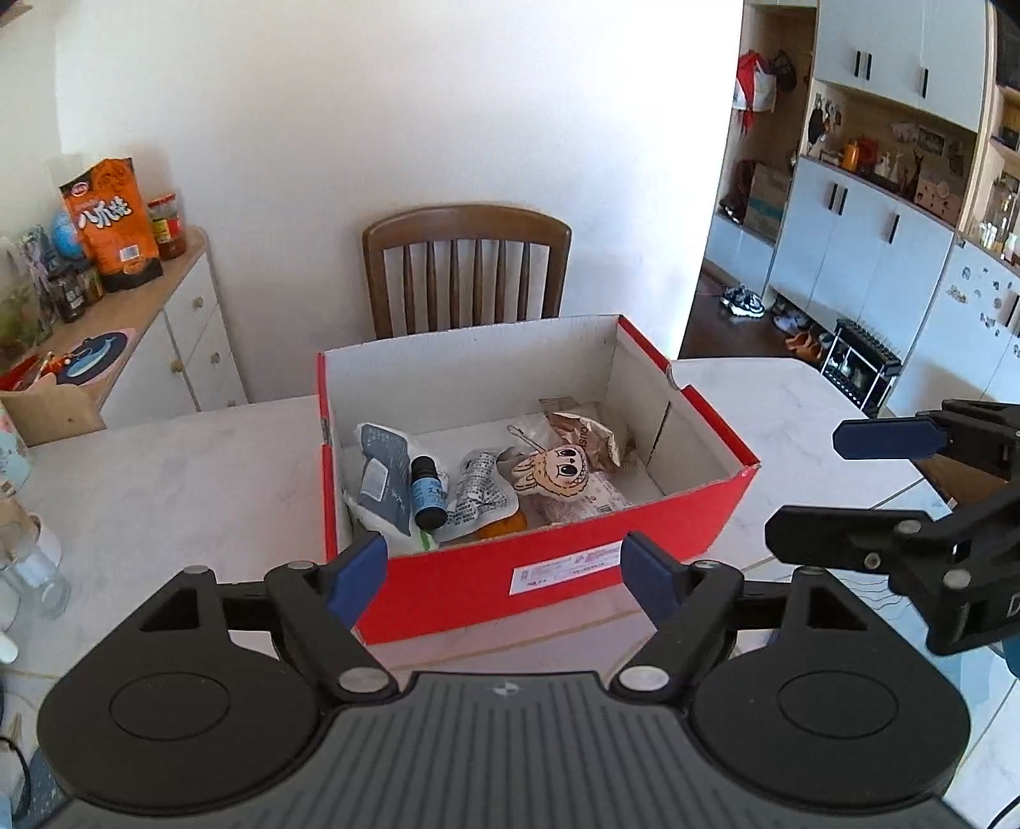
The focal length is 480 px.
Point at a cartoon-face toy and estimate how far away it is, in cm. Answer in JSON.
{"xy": [558, 473], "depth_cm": 33.1}
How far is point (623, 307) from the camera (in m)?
1.279
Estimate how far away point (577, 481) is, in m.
0.327
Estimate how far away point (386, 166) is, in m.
0.881
